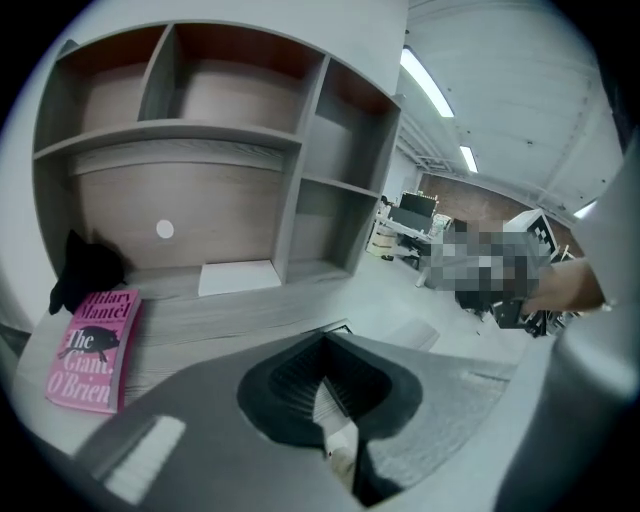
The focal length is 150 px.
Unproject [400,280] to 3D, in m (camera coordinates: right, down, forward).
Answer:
(1.183, 0.344, 2.095)

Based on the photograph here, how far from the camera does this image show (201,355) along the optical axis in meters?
0.174

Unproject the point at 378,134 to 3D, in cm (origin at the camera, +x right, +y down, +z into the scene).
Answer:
(17.5, -38.0, 37.1)

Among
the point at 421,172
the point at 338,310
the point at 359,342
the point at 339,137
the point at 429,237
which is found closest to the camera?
the point at 359,342

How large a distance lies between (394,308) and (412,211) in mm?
2306

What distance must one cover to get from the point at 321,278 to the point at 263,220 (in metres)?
0.241

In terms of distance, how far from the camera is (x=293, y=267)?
474 millimetres

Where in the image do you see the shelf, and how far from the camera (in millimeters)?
[289, 190], 300 millimeters

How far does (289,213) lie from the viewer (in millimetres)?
304

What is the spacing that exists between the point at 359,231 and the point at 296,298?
0.955 ft

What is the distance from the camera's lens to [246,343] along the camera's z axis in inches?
8.67

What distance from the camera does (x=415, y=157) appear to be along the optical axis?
3408 mm

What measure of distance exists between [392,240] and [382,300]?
2776mm

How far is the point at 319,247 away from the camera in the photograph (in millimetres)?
551

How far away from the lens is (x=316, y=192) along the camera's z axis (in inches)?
17.33

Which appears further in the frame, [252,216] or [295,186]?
[252,216]

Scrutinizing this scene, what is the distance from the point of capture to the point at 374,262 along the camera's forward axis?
251.3cm

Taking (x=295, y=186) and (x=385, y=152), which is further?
(x=385, y=152)

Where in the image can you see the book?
(93, 350)
